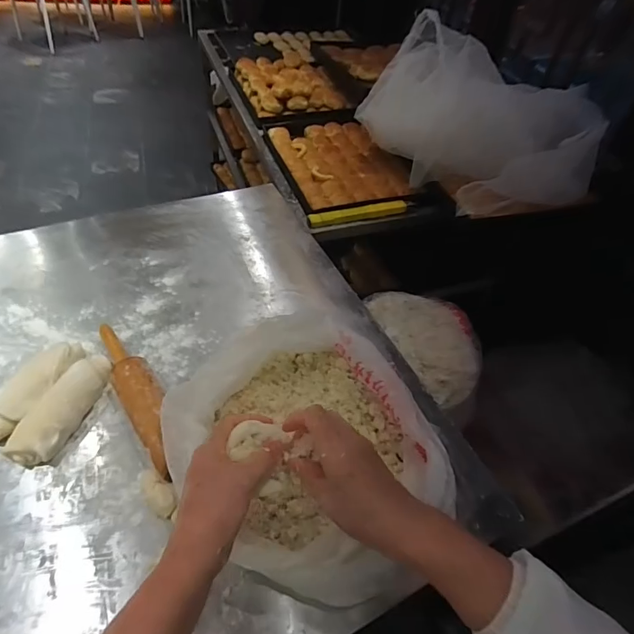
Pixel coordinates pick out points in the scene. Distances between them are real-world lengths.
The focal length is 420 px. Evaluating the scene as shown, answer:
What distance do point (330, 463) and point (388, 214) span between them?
724mm

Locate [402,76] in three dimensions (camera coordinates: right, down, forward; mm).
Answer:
(202, -570, 975)

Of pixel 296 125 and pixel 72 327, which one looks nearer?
pixel 72 327

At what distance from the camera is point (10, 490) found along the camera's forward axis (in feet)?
1.57

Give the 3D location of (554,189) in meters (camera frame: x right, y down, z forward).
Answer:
(0.514, -0.276, 0.890)

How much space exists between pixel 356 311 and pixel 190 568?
46.5 centimetres

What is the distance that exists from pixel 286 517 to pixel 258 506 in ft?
0.12

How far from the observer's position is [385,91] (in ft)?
3.21

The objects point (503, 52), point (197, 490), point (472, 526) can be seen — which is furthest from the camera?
point (503, 52)

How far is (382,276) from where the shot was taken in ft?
4.15

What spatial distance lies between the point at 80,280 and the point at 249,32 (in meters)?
1.59

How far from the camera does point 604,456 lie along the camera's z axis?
35.71 inches

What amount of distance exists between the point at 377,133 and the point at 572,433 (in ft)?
2.73

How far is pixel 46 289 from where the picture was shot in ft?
2.22

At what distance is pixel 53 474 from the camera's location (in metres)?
0.50

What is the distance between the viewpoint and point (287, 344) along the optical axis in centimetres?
54.0

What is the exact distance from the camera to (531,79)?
3.870 feet

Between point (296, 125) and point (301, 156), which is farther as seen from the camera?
point (296, 125)

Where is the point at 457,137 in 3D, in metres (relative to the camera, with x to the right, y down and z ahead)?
(0.307, -0.393, 0.900)

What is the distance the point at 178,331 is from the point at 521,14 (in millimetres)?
1290

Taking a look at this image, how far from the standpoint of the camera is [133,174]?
88.24 inches

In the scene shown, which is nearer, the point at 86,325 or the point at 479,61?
the point at 86,325

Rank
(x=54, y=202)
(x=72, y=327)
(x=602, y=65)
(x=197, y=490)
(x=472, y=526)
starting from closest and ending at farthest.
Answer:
(x=197, y=490) < (x=472, y=526) < (x=72, y=327) < (x=602, y=65) < (x=54, y=202)
